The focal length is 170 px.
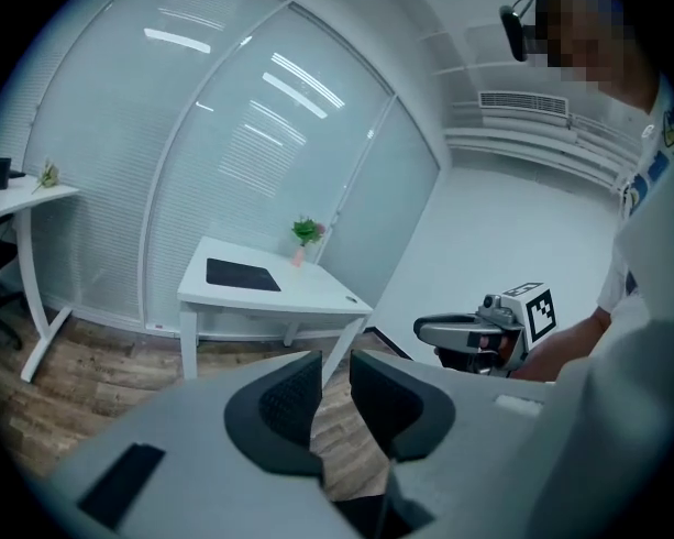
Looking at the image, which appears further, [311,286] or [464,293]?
[464,293]

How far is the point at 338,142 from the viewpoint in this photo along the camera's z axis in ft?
3.269

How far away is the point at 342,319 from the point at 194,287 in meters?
0.601

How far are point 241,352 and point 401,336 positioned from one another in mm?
1699

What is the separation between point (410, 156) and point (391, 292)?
61.69 inches

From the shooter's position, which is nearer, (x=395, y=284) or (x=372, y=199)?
(x=372, y=199)

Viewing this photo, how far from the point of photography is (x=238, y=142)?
690 mm

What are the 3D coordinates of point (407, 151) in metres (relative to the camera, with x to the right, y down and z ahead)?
(0.702, -1.187, 1.367)

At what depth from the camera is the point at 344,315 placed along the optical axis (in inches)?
29.47

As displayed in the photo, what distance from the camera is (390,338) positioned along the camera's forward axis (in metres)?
1.937

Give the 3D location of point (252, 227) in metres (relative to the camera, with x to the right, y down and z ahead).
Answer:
(-0.518, -0.257, 0.937)

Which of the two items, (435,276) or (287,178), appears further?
(435,276)

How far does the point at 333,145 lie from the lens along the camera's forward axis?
3.255ft

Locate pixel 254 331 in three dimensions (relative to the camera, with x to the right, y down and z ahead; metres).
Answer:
(-0.665, 0.504, 1.226)

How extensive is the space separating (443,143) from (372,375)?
2617mm

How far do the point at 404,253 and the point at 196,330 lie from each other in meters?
2.058

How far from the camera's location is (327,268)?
1.387m

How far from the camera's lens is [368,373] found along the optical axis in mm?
89

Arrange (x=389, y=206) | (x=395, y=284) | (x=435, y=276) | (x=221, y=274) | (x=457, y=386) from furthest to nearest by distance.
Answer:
1. (x=395, y=284)
2. (x=435, y=276)
3. (x=389, y=206)
4. (x=221, y=274)
5. (x=457, y=386)

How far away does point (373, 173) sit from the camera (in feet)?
4.165

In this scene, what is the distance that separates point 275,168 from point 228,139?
31.8cm

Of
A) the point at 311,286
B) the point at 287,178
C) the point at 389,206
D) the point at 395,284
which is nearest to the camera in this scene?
the point at 311,286

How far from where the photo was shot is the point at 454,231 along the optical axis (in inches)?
64.71
